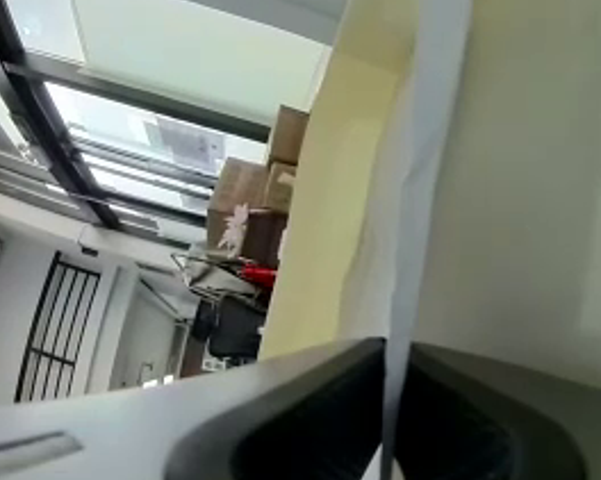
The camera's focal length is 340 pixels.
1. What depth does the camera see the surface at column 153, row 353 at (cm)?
around 618.5cm
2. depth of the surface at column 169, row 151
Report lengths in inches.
around 92.6in
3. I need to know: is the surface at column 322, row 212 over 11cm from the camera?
yes
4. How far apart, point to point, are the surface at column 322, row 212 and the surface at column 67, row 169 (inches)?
around 132.9in
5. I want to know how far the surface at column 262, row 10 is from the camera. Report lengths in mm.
around 833mm
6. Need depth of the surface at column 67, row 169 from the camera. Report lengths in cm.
around 282.8cm
